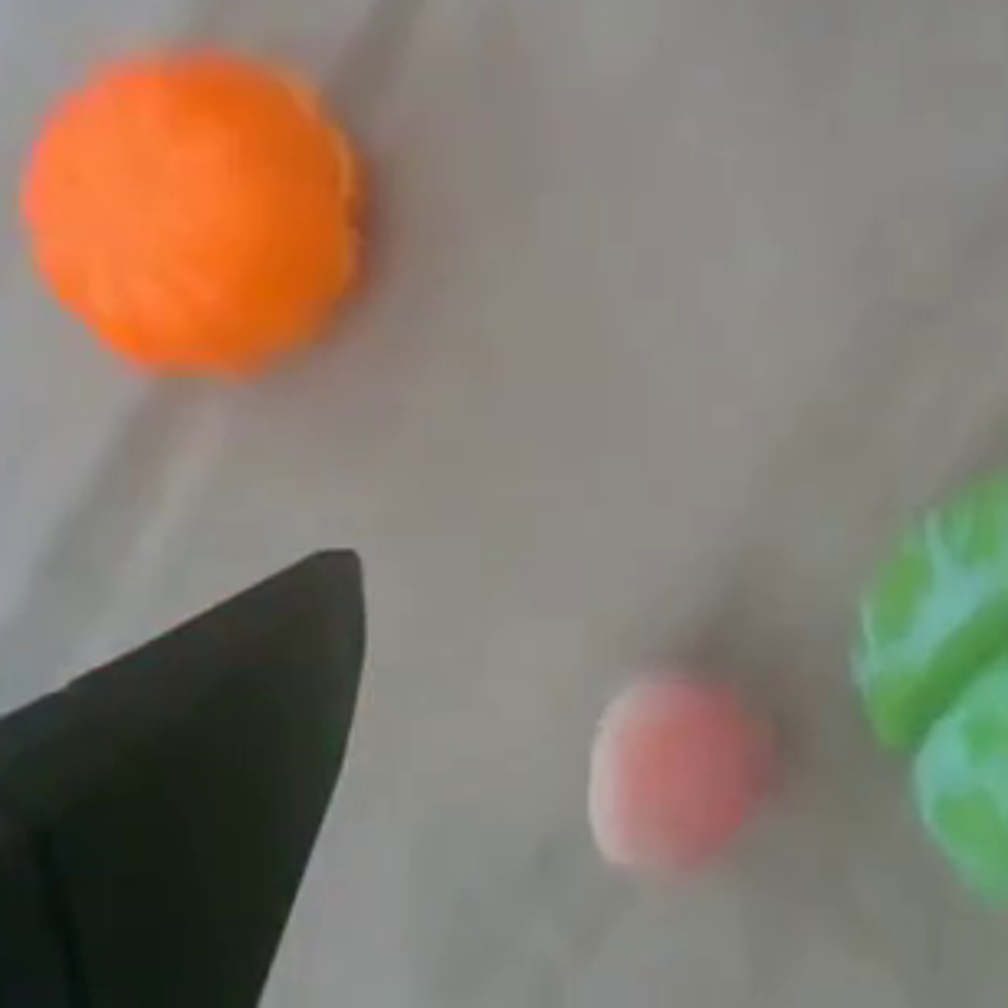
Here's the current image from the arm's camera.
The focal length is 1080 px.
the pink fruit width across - 2.8 cm
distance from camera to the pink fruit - 16.5 cm
